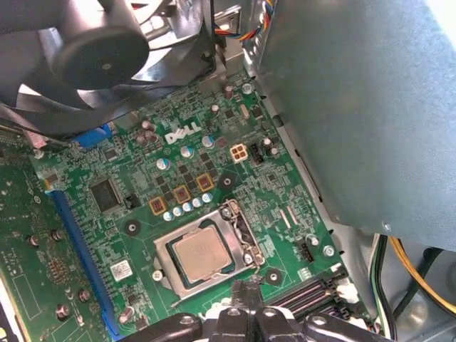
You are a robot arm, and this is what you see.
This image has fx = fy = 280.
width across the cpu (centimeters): 3
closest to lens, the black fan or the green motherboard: black fan
